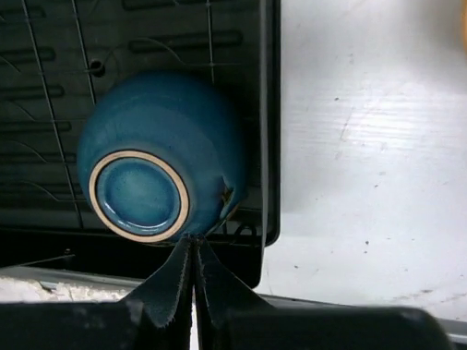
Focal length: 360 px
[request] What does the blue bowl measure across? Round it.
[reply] Roughly 11 cm
